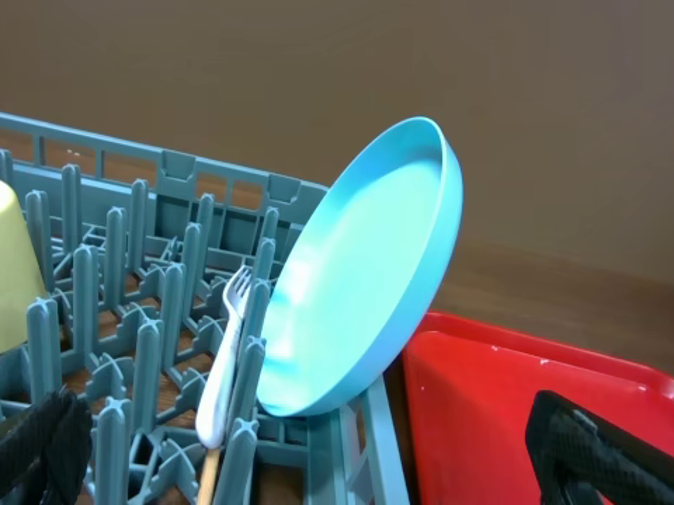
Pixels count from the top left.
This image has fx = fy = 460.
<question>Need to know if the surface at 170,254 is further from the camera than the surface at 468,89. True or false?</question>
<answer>False</answer>
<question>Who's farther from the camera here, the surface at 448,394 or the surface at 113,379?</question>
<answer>surface at 448,394</answer>
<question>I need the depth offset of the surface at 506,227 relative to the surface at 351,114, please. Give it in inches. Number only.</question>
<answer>4</answer>
